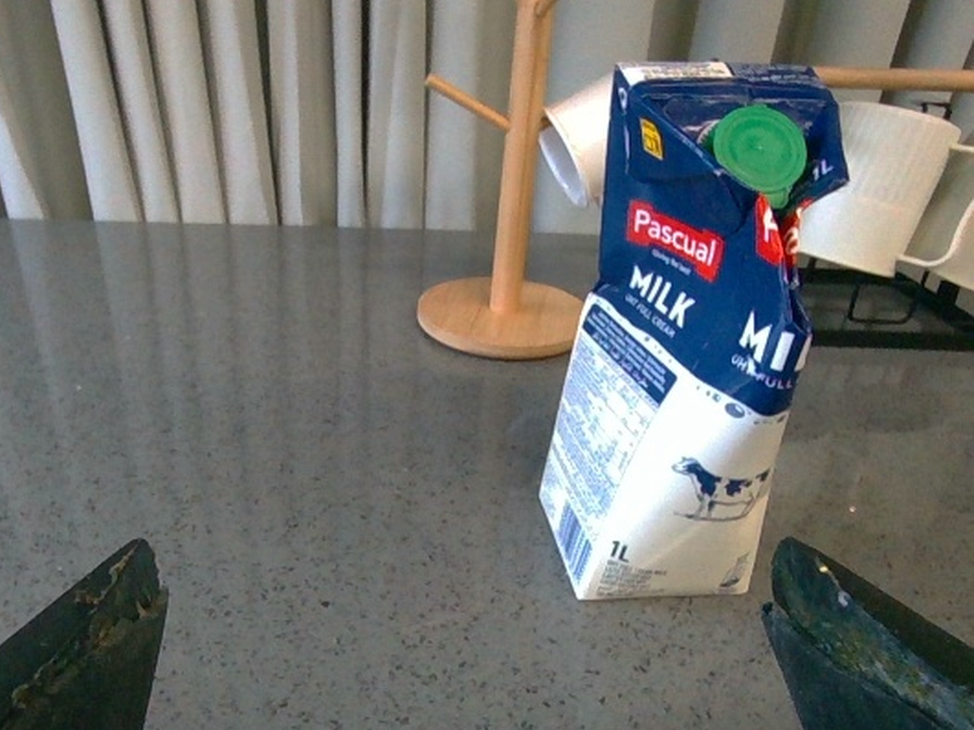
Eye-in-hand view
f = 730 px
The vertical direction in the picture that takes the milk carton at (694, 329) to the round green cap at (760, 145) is up.
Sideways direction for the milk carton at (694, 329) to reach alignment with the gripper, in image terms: left.
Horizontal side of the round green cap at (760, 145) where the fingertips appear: left
